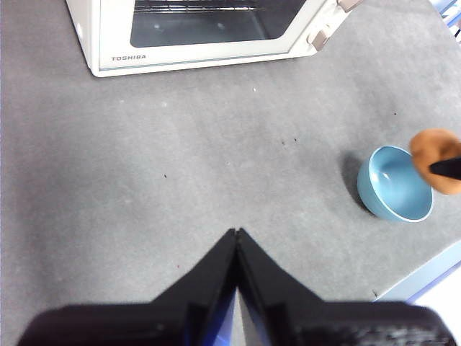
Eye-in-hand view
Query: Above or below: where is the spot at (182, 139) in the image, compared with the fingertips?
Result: In the image, the spot at (182, 139) is above the fingertips.
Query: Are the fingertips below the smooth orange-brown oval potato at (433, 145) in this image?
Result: Yes.
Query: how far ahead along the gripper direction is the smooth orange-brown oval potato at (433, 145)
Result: 272 millimeters more.
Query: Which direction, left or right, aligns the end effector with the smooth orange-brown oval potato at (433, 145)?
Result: The answer is right.
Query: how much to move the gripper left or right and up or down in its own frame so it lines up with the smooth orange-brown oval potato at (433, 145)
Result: You'd move 233 millimeters right and 35 millimeters down.
